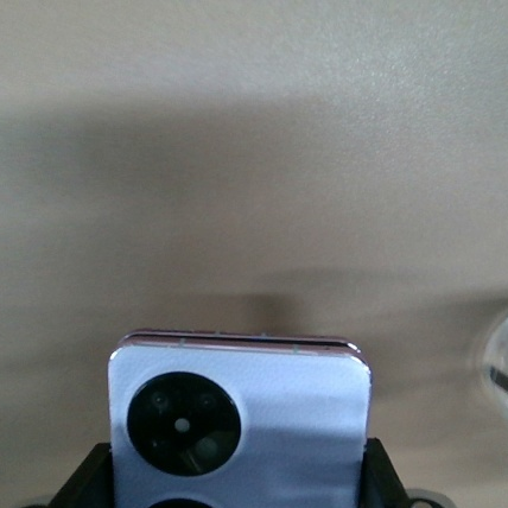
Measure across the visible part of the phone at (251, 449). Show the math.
True size ≈ 7.0 cm
Endpoints: (113, 449), (363, 449)
Size in the image = 363 - 113 = 250 px
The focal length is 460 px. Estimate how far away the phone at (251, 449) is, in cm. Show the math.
Distance from the camera = focal length * true size / size in the image = 460 * 7.0 / 250 = 12.9 cm
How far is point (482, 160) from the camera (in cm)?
17.0
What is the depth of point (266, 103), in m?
0.161
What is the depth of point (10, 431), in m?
0.203
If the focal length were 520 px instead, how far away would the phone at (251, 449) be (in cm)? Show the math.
Distance from the camera = focal length * true size / size in the image = 520 * 7.0 / 250 = 14.6 cm
